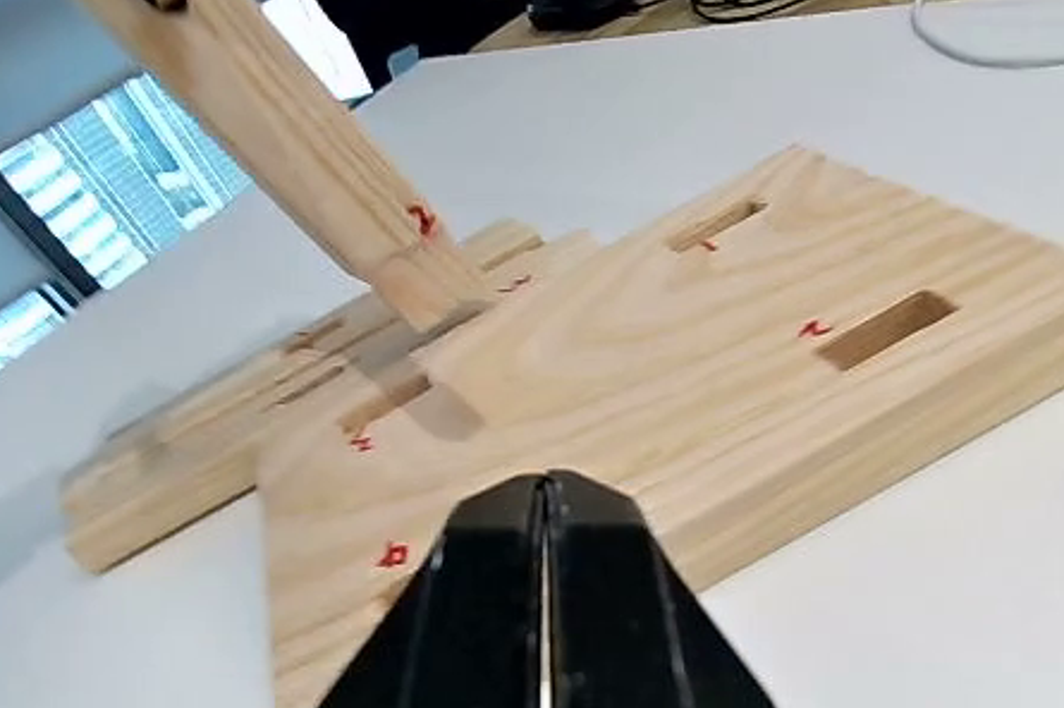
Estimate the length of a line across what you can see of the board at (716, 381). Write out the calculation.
Actual size ≈ 24.6 cm
Edges: (269, 563), (1054, 245)
Apparent size = √((1054 - 269)² + (563 - 245)²) = 847 px
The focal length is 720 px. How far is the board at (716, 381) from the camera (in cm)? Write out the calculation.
Depth = focal length × actual size / apparent size = 720 × 24.6 / 847 = 20.9 cm
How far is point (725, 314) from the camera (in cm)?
22.2
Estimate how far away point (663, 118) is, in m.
0.399
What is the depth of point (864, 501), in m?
0.188
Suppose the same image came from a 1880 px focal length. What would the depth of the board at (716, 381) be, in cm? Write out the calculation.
Depth = focal length × actual size / apparent size = 1880 × 24.6 / 847 = 54.6 cm
